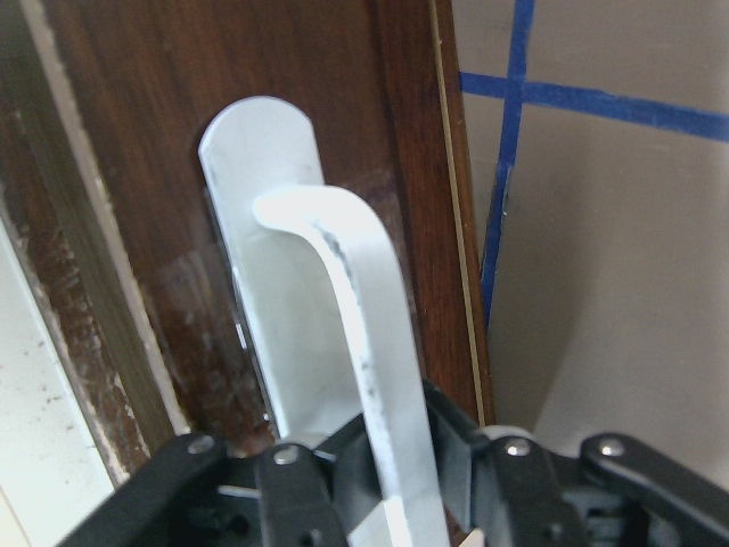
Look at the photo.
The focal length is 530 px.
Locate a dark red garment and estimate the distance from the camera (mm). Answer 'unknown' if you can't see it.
unknown
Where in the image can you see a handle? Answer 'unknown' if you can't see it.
(343, 285)
